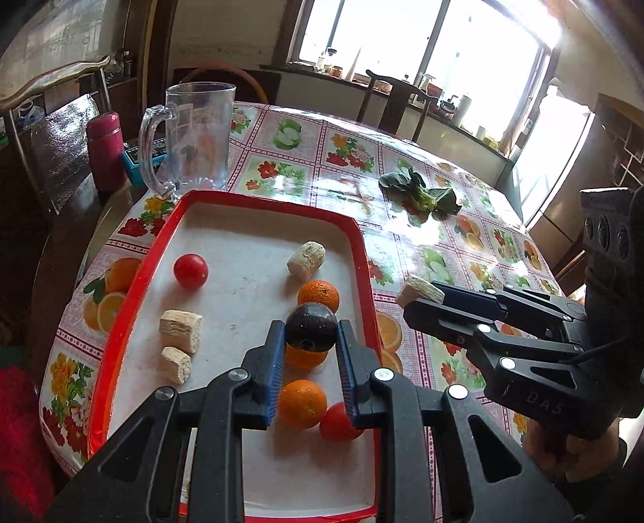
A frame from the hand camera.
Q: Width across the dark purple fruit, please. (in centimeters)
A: 2.5 centimeters
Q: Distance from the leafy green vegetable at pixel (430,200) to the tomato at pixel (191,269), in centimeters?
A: 37.9 centimeters
